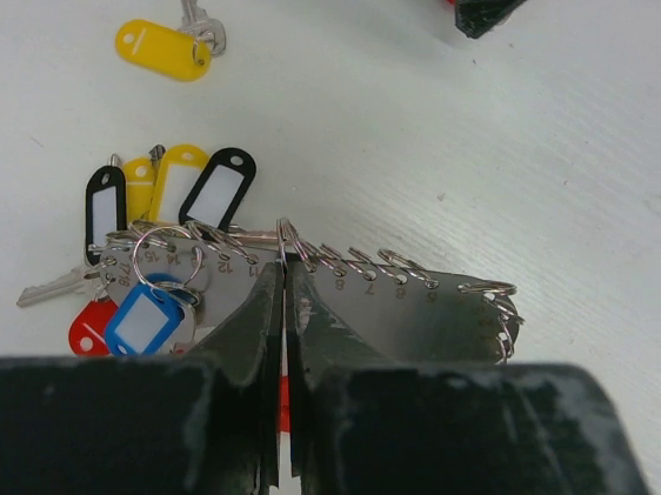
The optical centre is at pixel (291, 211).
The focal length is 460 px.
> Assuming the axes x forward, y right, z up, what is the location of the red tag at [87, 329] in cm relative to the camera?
(19.6, -8.8, -5.1)
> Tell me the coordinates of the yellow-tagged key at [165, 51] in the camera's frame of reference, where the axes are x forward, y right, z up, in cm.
(21.7, -6.0, 7.6)
